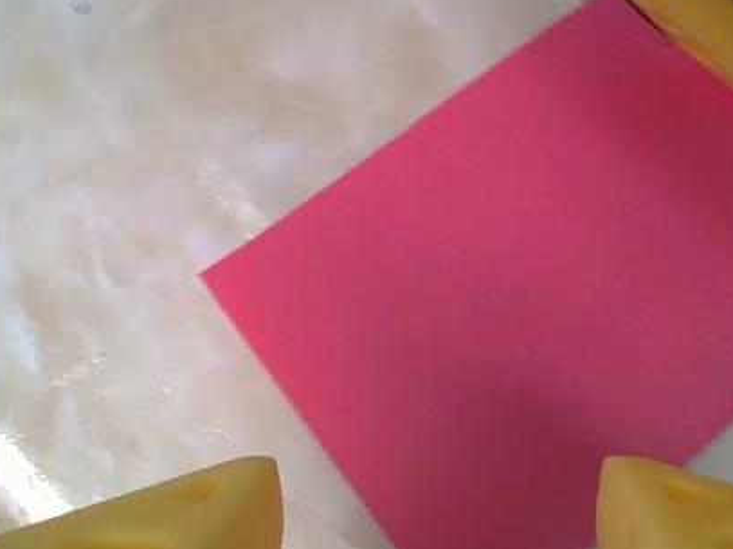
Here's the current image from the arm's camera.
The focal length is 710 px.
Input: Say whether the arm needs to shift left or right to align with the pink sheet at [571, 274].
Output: Right
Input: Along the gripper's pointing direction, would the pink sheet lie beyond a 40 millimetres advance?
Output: Yes
